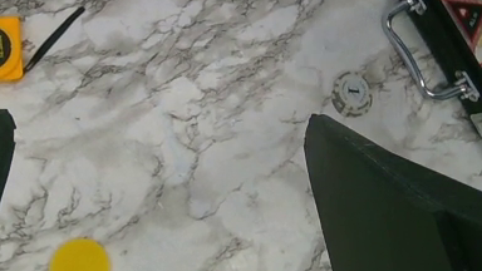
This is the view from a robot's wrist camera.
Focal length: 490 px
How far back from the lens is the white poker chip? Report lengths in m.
0.496 m
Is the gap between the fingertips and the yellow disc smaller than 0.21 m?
no
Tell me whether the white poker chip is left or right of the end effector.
right
